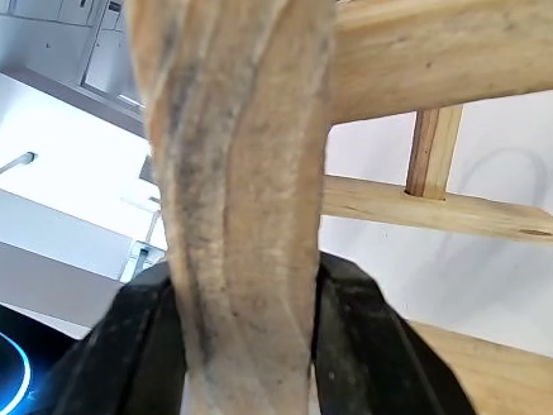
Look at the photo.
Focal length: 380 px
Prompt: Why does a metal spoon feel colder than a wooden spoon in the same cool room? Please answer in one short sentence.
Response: Metal conducts heat away from the hand faster than wood does.

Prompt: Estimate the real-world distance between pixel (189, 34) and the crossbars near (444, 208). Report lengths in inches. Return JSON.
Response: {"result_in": 7.8}

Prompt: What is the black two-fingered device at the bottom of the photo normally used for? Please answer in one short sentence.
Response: It is normally used for gripping and holding objects.

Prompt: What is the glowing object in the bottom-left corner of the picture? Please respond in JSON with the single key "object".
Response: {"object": "curved blue light"}

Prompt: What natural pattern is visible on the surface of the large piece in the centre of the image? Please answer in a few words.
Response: Wavy wood grain

